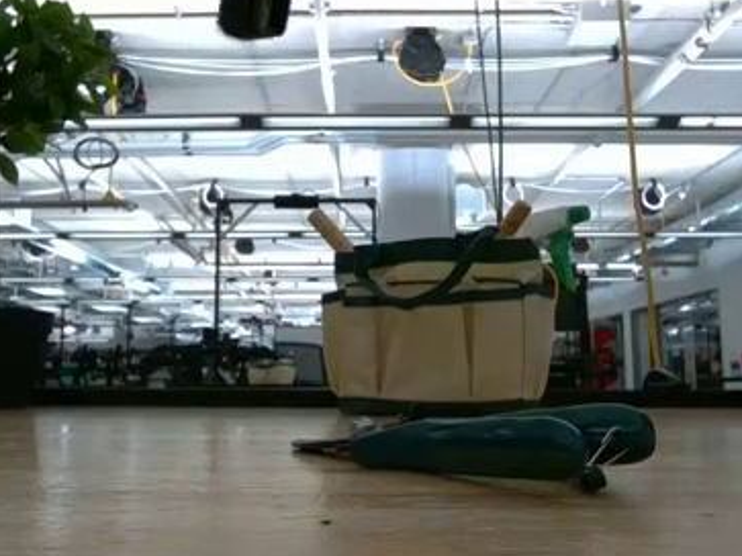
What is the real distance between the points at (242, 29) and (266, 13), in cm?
2.9
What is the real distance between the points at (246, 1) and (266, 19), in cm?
3.2
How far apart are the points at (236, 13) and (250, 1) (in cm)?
1.2
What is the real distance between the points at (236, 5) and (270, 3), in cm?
3.2
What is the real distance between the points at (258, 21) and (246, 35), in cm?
2.8
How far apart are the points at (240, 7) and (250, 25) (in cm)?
1.1
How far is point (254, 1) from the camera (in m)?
0.363
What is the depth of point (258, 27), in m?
0.389
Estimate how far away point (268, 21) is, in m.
0.396
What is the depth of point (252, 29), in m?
0.372
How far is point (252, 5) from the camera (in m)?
0.362
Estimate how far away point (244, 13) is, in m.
0.365
